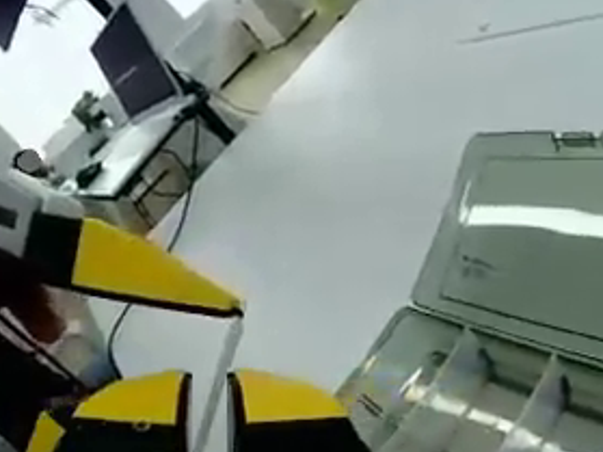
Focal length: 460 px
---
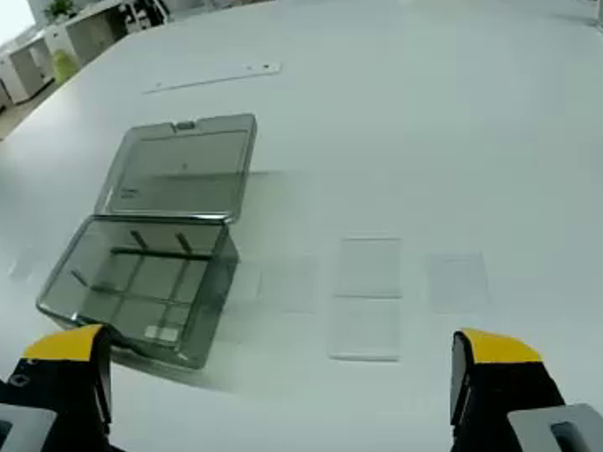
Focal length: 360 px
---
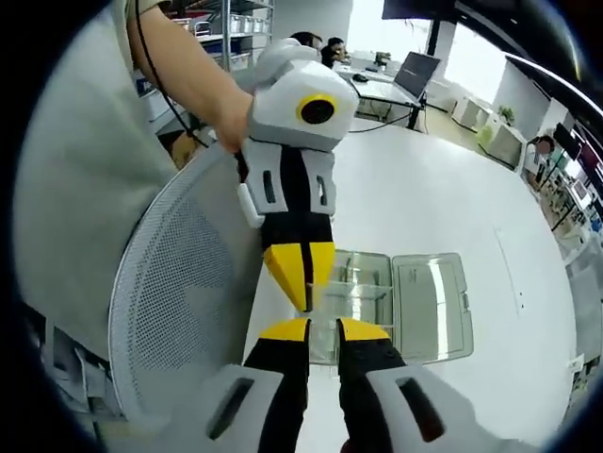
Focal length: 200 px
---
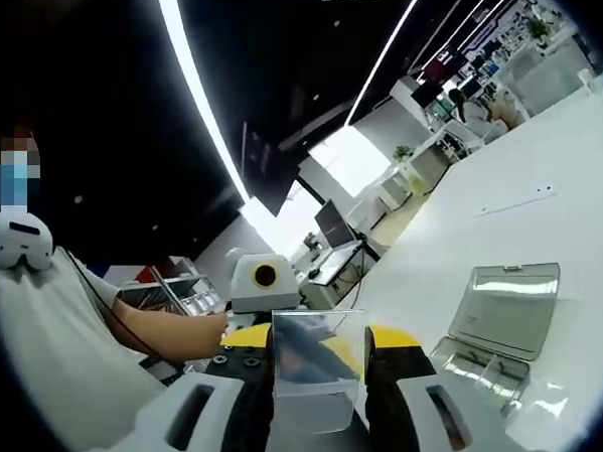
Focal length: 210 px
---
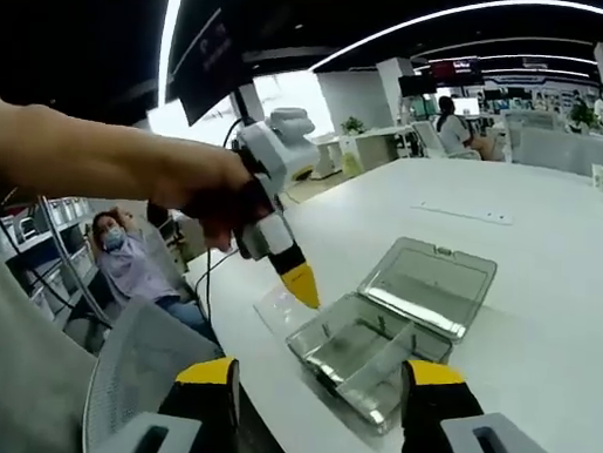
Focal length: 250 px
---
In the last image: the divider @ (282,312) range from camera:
40.5 centimeters
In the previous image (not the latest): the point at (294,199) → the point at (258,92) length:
244.6 centimeters
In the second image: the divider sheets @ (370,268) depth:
28.7 centimeters
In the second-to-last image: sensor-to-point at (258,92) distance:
241.9 centimeters
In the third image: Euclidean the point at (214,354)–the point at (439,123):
414.2 centimeters
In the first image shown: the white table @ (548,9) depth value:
45.4 centimeters
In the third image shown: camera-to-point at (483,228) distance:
39.5 centimeters
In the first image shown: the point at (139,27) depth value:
78.8 centimeters
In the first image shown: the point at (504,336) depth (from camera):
20.8 centimeters
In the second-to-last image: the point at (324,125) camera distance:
445.8 centimeters
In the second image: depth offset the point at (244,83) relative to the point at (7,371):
31.9 centimeters
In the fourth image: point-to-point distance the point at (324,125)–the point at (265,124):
185.0 centimeters
